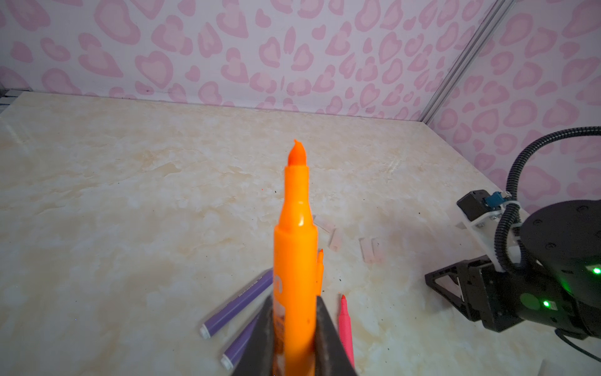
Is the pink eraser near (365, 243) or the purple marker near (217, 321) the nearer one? The purple marker.
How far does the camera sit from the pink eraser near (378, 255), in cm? Approximately 35.0 cm.
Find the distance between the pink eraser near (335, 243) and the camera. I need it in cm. Approximately 34.3 cm.
